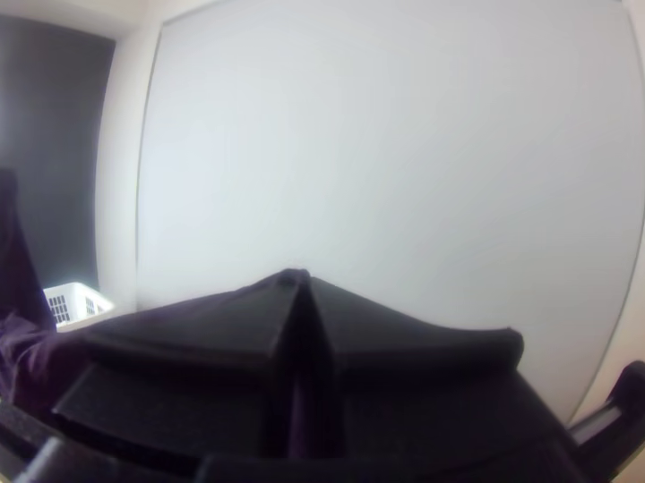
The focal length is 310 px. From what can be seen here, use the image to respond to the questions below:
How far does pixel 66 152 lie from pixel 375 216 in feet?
5.50

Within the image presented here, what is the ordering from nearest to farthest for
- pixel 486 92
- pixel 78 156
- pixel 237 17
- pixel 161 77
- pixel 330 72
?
pixel 486 92 < pixel 330 72 < pixel 237 17 < pixel 161 77 < pixel 78 156

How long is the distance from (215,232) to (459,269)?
78.4 cm

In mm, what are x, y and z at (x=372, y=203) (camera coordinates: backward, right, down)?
(-774, 127, -96)

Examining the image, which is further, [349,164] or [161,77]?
[161,77]

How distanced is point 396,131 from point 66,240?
182.4 centimetres

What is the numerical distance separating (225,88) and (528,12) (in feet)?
3.29

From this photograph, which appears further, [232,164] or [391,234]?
[232,164]

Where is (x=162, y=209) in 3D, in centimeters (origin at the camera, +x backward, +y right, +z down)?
(-116.0, -66.7, -12.0)

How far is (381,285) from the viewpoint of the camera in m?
0.80

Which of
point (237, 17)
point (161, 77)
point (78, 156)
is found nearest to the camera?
point (237, 17)

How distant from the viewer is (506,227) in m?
0.64

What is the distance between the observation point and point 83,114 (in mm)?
1251

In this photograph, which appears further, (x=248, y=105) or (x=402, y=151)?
(x=248, y=105)

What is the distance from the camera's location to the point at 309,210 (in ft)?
2.81

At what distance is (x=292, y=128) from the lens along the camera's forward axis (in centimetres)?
84.3

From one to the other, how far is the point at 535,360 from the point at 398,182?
2.058 feet

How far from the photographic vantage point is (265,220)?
924 millimetres

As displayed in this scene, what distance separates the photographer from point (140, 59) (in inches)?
45.49

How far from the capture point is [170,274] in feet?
3.88

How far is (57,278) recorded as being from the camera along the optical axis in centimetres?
131.8

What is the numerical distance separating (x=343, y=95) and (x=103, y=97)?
1.54 meters

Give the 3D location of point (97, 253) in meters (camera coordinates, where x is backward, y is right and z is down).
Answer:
(-1.563, -1.409, 0.121)
